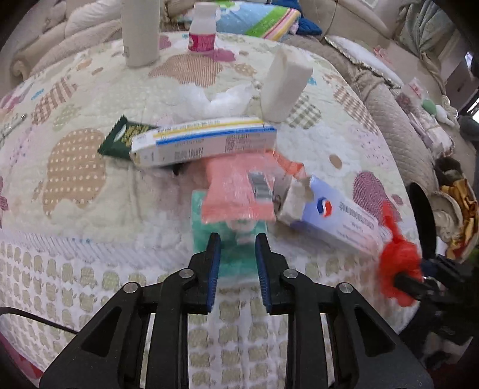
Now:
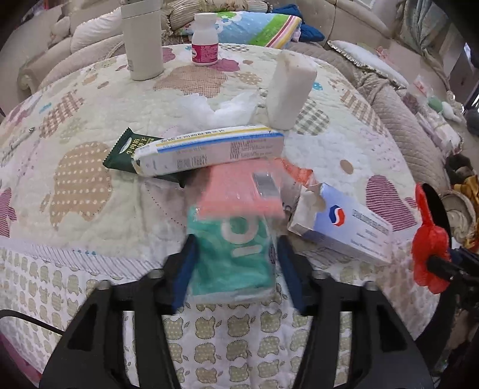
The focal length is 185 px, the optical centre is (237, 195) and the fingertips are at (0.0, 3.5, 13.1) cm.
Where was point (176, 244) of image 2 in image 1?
[170, 230]
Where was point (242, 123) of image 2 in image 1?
[236, 114]
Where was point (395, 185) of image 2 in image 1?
[382, 181]
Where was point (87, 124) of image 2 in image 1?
[81, 111]
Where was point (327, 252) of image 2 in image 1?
[314, 242]
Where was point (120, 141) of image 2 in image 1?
[115, 128]
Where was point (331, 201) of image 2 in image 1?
[320, 194]
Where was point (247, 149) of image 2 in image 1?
[241, 142]
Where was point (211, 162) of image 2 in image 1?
[207, 154]
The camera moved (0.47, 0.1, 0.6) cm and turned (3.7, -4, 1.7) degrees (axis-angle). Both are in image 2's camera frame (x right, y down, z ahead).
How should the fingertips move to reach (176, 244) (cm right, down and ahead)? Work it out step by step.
Same point in image 1: (170, 230)
Lens distortion: small
Without the rotation = (170, 230) rotated by (-3.7, 4, -1.7) degrees = (185, 243)
Shift in x = 185 - 176 = 9 px, too small to triangulate
Depth by eye ≈ 13.9 cm
Right of the camera ≈ -4.9 cm
Down from the camera ≈ 3.9 cm
From the fingertips = (right, down, depth) - fingertips = (-4.9, 3.9, 13.9) - (0.0, 3.5, 13.1) = (-4.9, 0.4, 0.8) cm
Would closing now pinch that exact spot? maybe
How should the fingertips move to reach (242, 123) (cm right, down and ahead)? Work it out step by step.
Same point in image 1: (236, 114)
Lens distortion: small
Without the rotation = (236, 114) rotated by (-3.7, 4, -1.7) degrees = (247, 128)
Shift in x = 247 - 242 = 5 px, too small to triangulate
Depth by eye ≈ 17.3 cm
Right of the camera ≈ 0.5 cm
Down from the camera ≈ -7.1 cm
From the fingertips = (right, down, depth) - fingertips = (0.5, -7.1, 17.3) - (0.0, 3.5, 13.1) = (0.5, -10.6, 4.2) cm
Would closing now pinch that exact spot? no
